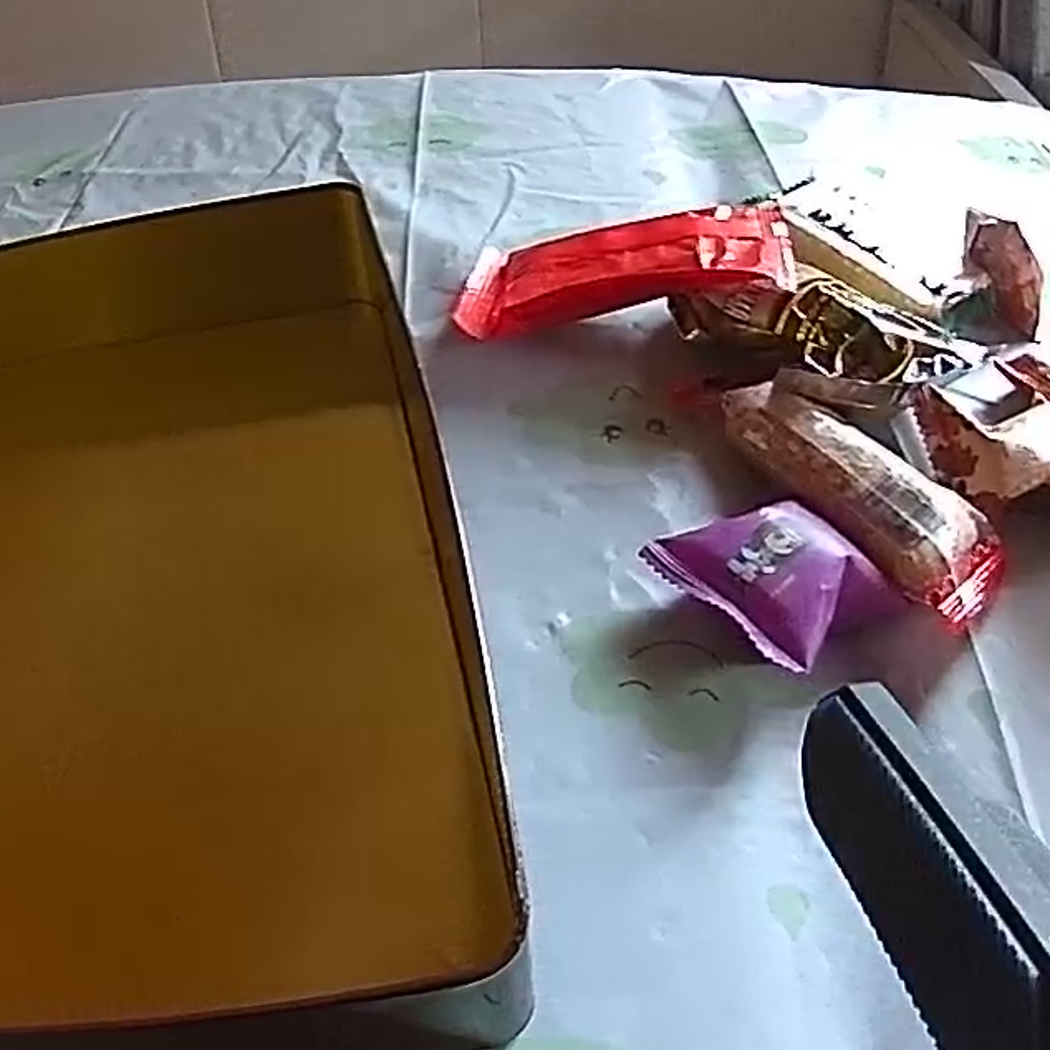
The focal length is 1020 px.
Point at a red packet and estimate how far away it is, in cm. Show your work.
Location: (618, 267)
Edge pixels: (456, 300), (789, 239)
Apparent size = √((789 - 456)² + (300 - 239)²) = 339 px
Actual size ≈ 11.8 cm
Depth = focal length · actual size / apparent size = 1020 · 11.8 / 339 = 35.5 cm
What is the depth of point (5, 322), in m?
0.369
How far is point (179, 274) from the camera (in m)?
0.367
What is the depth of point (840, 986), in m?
0.177
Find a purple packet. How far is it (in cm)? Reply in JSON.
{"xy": [775, 577], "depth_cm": 23.9}
